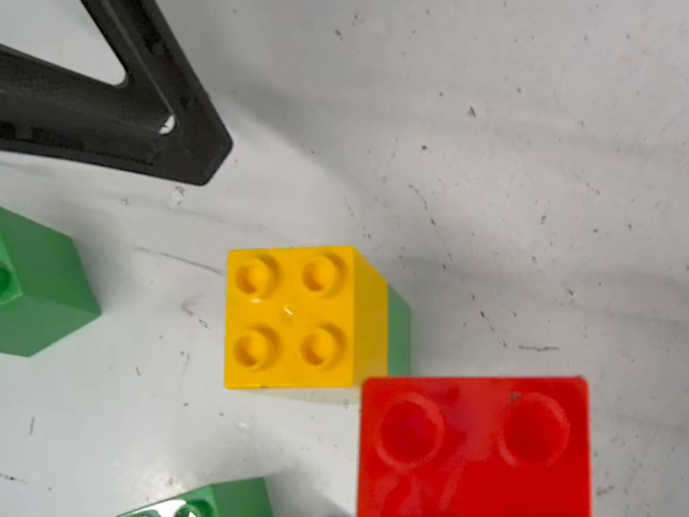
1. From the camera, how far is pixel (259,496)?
0.229 m
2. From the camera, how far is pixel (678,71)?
0.232 m
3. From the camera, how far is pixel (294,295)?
0.185 m
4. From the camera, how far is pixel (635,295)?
0.218 m
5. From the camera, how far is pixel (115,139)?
0.197 m
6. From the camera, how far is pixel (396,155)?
0.254 m
